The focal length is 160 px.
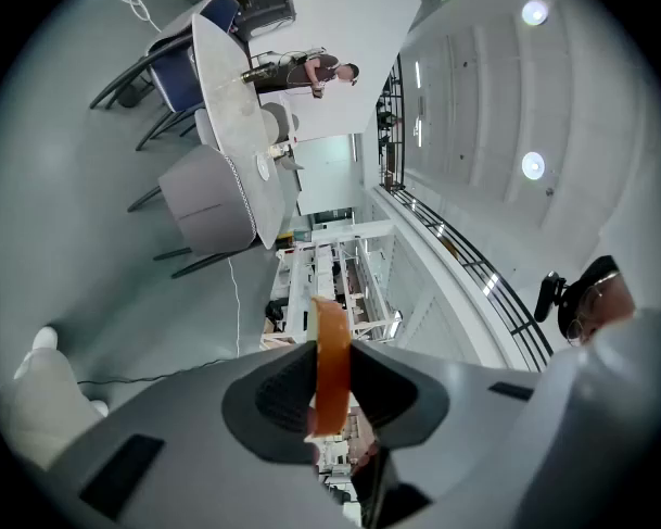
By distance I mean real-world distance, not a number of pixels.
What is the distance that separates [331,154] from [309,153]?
75.9 cm

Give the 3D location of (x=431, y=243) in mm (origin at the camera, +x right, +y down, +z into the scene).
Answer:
(1677, -335, 2454)

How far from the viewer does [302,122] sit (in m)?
2.52

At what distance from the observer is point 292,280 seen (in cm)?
260.4

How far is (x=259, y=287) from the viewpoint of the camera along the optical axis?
84.82 inches

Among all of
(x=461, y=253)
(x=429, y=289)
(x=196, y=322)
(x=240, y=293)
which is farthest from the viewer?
(x=461, y=253)

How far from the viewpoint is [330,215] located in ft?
21.53

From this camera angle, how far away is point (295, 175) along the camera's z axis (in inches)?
218.54

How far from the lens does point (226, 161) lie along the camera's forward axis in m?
0.37

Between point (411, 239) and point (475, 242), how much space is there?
12.346ft

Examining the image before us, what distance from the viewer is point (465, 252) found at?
2843 mm

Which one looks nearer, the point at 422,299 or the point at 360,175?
the point at 422,299

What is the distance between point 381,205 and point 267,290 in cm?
330.5

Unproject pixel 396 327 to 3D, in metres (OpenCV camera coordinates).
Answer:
(1.550, 1.490, 3.573)

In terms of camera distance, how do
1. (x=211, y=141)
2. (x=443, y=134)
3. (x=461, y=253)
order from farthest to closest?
(x=443, y=134)
(x=461, y=253)
(x=211, y=141)

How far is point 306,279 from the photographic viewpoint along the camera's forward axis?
2693 mm

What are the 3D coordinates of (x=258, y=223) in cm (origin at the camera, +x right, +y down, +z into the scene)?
(-34.1, -19.5, 72.9)

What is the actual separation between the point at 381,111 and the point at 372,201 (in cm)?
295.7

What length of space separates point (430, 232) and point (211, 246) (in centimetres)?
314.4

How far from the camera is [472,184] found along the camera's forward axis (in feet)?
13.01

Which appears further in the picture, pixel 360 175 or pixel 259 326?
pixel 360 175

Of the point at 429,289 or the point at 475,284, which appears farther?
the point at 429,289

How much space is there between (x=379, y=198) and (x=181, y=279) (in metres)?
4.63
